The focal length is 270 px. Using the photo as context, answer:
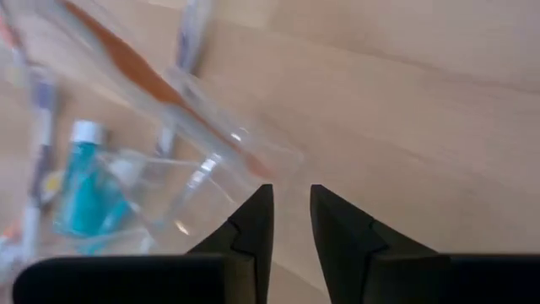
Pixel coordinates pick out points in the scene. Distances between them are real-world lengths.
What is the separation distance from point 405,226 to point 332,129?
6.7cm

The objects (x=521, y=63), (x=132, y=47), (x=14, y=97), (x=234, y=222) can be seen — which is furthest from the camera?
(x=14, y=97)

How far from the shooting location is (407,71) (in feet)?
0.502

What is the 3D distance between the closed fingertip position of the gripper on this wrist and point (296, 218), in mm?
65

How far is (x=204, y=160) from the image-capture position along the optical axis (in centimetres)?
20.0

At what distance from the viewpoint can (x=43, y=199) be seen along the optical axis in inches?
10.67

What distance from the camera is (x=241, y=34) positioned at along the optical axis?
19.9 centimetres

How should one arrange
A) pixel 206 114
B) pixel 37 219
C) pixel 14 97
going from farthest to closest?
pixel 14 97
pixel 37 219
pixel 206 114

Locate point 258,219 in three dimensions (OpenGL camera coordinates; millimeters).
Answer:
(-3, -19, -74)

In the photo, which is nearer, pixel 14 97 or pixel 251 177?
pixel 251 177

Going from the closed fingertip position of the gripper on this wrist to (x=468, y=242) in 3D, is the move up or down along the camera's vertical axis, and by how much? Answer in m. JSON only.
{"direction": "down", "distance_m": 0.028}

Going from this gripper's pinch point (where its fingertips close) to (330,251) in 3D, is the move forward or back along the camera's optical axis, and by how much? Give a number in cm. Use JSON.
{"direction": "back", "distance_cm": 2.6}

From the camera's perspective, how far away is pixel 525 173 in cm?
12.9

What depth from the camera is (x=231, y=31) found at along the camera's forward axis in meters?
0.202

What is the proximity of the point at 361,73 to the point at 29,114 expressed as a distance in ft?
1.125

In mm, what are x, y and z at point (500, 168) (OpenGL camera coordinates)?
(113, -9, -132)

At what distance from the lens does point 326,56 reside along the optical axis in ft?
0.565

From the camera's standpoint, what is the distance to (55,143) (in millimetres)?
273

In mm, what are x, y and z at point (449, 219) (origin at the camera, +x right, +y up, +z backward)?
(92, -36, -138)

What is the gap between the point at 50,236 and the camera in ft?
0.855

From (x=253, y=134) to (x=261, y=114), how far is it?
0.015 m

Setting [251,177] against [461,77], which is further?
[251,177]

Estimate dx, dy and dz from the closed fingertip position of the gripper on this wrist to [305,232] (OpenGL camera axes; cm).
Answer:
(1.2, -3.2, -5.7)

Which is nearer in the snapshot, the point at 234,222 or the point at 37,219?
the point at 234,222

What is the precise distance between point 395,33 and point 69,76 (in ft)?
0.977

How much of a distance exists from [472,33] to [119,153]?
26.1cm

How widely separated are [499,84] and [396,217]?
84 millimetres
